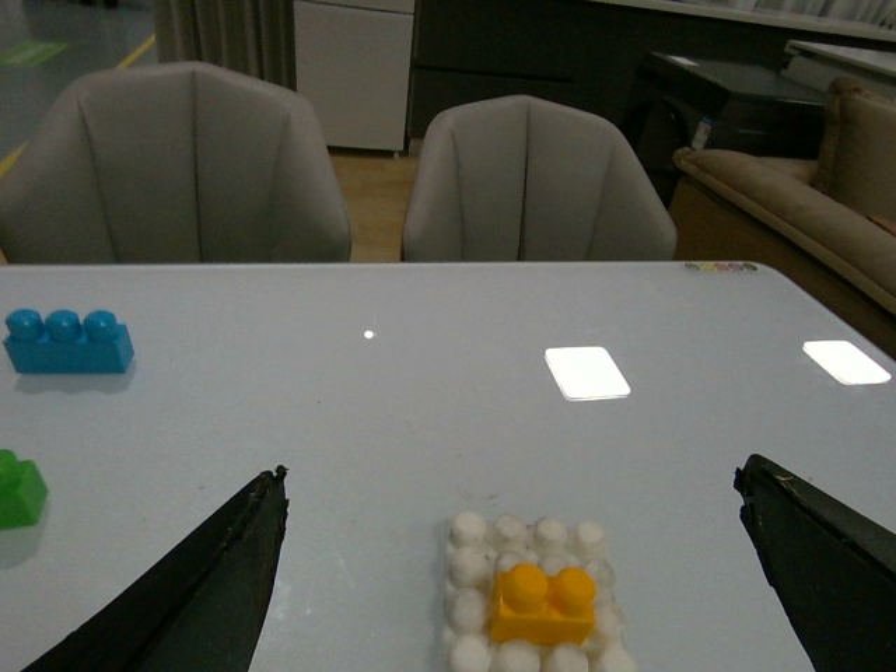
claw alignment to the green brick located at (17, 490)	Left 31 cm, down 21 cm.
the green brick located at (17, 490) depth value	39 cm.
